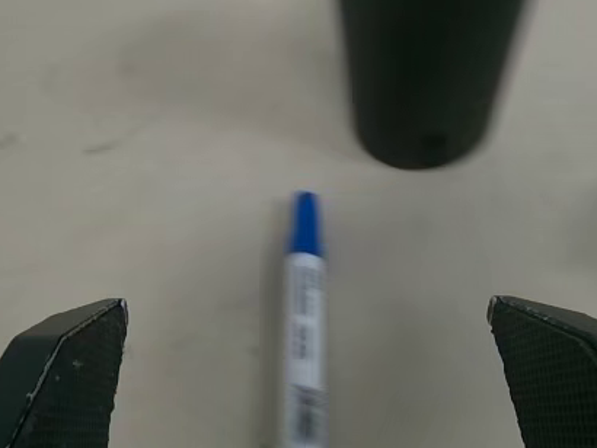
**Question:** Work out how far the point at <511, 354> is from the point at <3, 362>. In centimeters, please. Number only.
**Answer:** 7.9

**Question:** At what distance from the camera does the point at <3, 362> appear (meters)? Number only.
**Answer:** 0.068

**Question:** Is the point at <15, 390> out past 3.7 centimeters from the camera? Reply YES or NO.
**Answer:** YES

